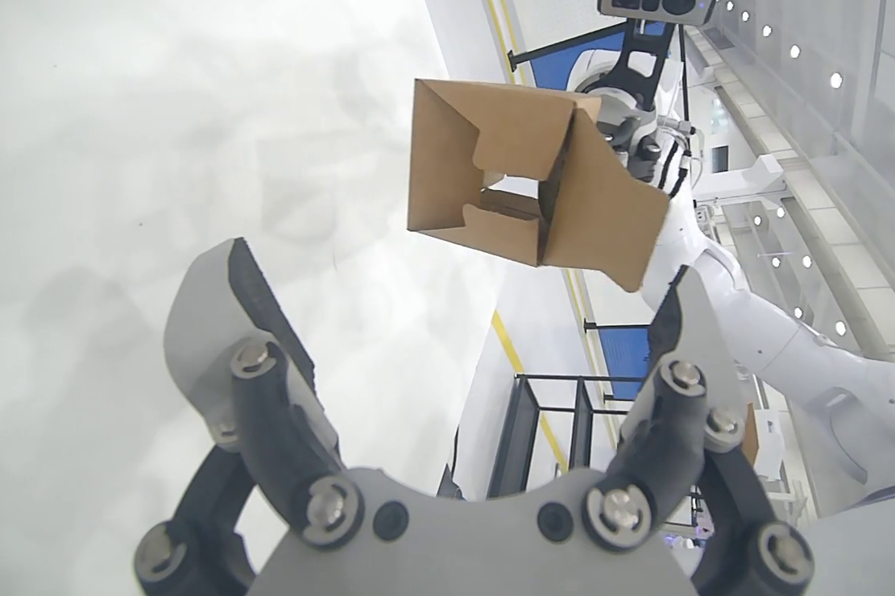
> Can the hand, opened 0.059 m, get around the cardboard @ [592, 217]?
No.
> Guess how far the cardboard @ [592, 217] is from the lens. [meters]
0.156
